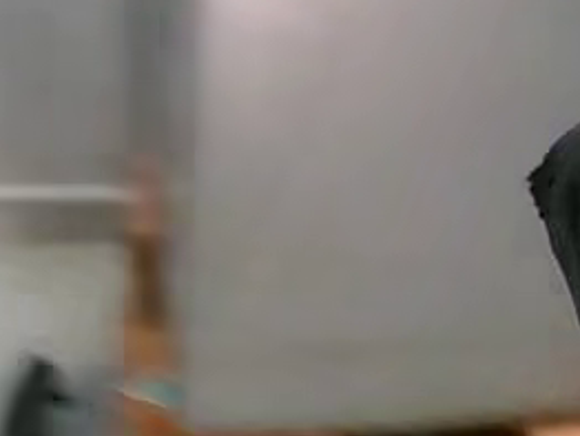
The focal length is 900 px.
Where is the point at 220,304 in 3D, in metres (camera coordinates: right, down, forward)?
(-0.050, 0.059, 0.642)

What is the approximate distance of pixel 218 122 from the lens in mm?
541

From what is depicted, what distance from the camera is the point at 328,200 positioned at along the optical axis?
0.590 meters

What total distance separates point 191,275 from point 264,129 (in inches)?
5.08

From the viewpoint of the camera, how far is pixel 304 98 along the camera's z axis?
53.8 cm

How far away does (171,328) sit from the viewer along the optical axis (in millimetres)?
681

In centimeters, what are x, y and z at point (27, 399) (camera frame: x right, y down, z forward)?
(-29.3, 20.1, 100.8)

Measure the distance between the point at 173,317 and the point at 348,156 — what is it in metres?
0.190

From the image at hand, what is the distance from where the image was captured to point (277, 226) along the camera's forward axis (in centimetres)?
59.9

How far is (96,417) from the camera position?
3.289 feet

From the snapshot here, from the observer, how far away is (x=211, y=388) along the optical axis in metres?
0.715

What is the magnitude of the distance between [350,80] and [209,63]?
0.086 m

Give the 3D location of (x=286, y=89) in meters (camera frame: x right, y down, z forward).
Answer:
(-0.002, -0.077, 0.531)

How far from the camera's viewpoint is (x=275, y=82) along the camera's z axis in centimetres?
52.8

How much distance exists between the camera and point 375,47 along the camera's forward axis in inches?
20.52
